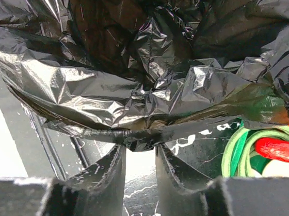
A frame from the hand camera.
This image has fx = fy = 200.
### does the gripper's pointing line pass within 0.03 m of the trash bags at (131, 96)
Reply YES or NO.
NO.

